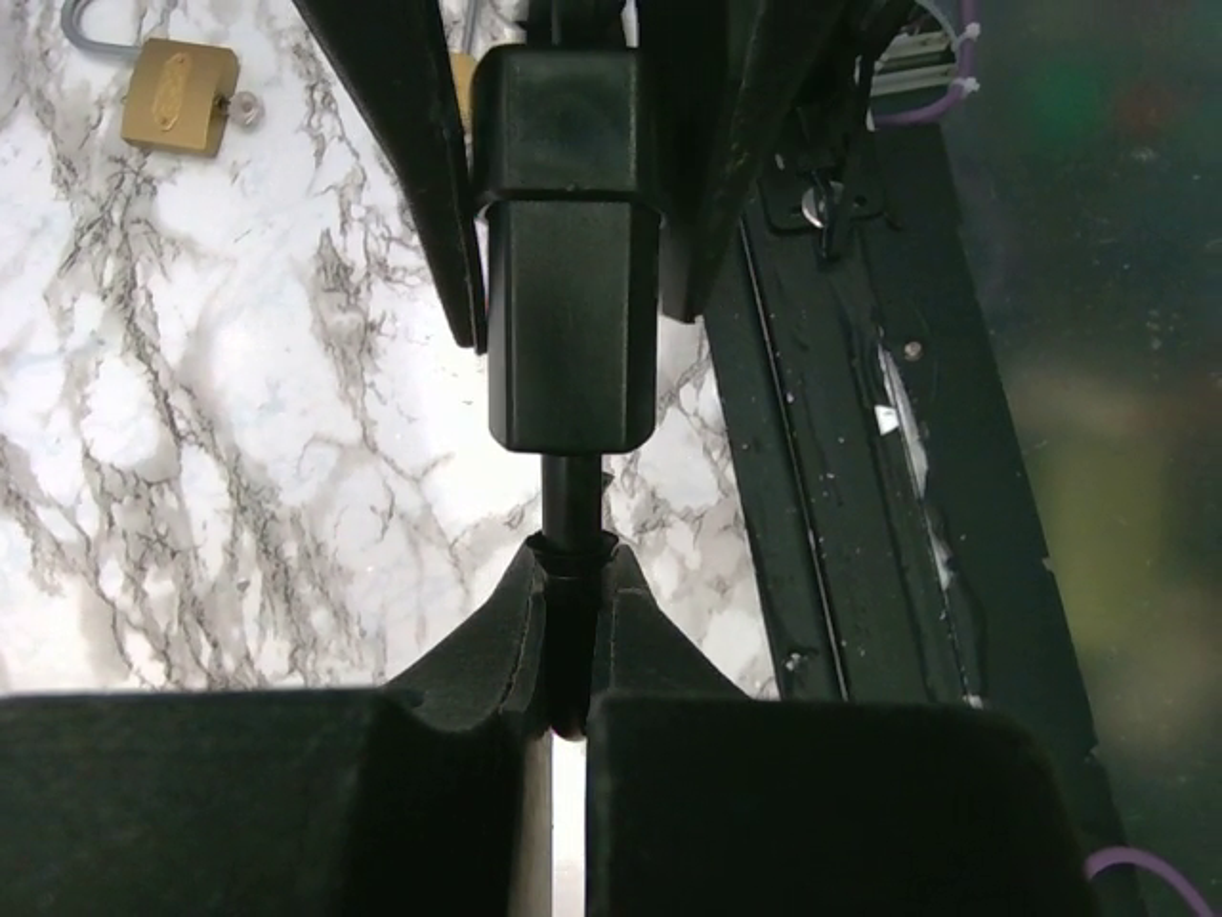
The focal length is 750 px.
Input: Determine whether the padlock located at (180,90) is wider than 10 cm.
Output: no
